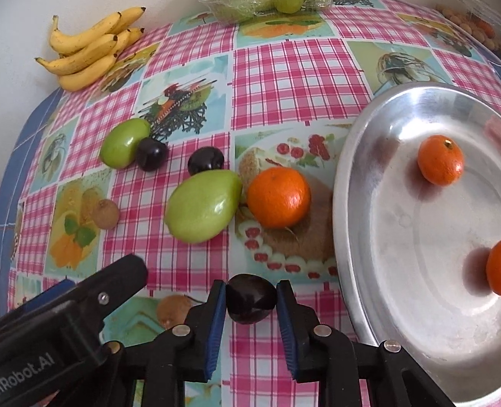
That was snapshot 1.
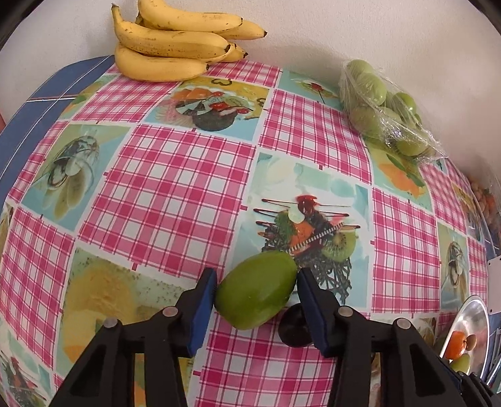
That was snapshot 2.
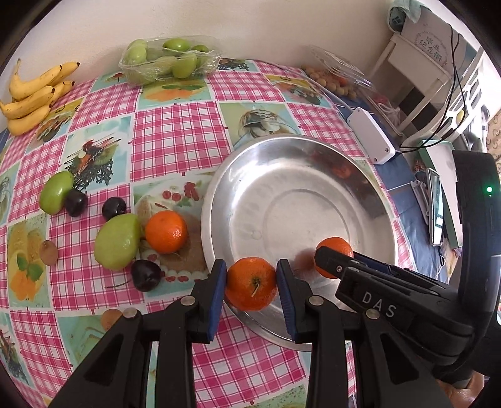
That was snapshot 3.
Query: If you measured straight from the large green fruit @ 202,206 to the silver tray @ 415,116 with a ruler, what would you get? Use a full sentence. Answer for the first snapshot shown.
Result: Measured in 3D, the distance from the large green fruit @ 202,206 to the silver tray @ 415,116 is 17 centimetres.
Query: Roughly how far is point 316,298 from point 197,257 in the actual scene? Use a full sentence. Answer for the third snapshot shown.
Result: The distance from point 316,298 to point 197,257 is 12 centimetres.
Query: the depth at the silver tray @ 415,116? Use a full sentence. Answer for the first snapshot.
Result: Seen from the camera, the silver tray @ 415,116 lies at a depth of 14 centimetres.
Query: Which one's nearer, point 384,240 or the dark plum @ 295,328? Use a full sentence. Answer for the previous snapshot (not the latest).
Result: Between point 384,240 and the dark plum @ 295,328, the lens is nearest to the dark plum @ 295,328.
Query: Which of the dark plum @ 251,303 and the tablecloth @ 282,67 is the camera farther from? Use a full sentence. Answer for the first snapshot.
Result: Depth comparison of the dark plum @ 251,303 and the tablecloth @ 282,67: the farther is the tablecloth.
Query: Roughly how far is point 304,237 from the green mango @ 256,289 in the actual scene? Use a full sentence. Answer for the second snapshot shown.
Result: The direct distance between point 304,237 and the green mango @ 256,289 works out to 7 centimetres.
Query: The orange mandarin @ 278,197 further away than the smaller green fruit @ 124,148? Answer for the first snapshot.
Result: no
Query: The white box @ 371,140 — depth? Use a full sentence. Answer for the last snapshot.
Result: The distance from the camera to the white box @ 371,140 is 29 centimetres.
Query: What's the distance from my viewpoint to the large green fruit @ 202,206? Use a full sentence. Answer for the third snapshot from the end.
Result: In camera coordinates, the large green fruit @ 202,206 has a depth of 13 centimetres.
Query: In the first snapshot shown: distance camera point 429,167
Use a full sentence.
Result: The estimated depth of point 429,167 from the camera is 12 centimetres.
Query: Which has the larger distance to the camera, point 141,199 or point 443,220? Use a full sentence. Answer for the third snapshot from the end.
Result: Of point 141,199 and point 443,220, the camera is farther from point 141,199.
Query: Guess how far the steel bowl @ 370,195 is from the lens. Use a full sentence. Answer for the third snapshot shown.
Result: The depth of the steel bowl @ 370,195 is 22 centimetres.
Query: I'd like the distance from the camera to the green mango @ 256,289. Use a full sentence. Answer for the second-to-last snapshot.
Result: In camera coordinates, the green mango @ 256,289 has a depth of 10 centimetres.
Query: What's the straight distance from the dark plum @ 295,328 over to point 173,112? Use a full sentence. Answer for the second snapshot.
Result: From the dark plum @ 295,328 to point 173,112 it is 22 centimetres.
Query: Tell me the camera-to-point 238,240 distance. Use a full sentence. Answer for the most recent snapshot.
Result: Point 238,240 has a depth from the camera of 18 centimetres.
